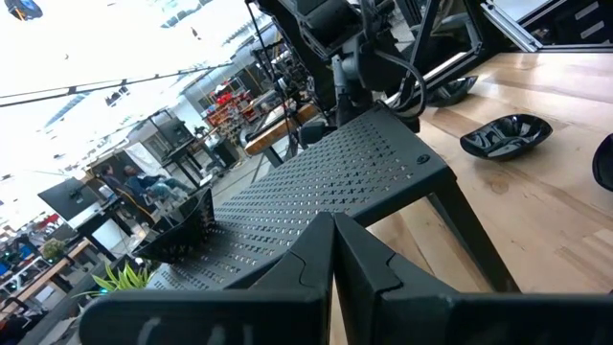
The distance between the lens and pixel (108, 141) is 4132mm.
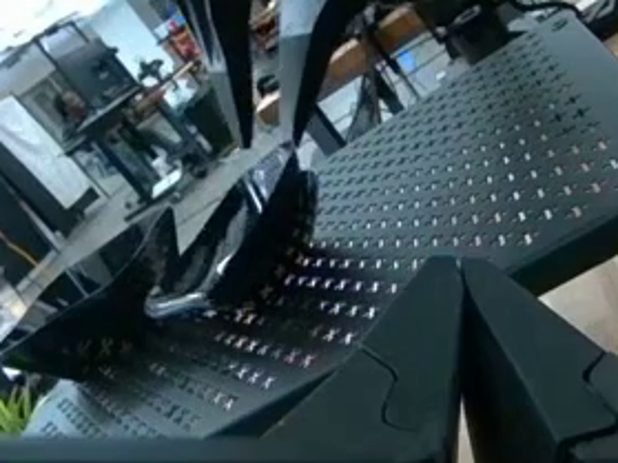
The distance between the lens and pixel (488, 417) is 84mm.
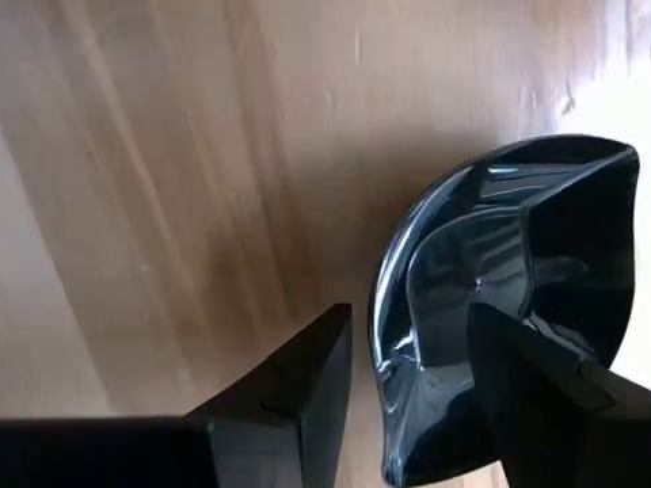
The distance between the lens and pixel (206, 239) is 106mm.
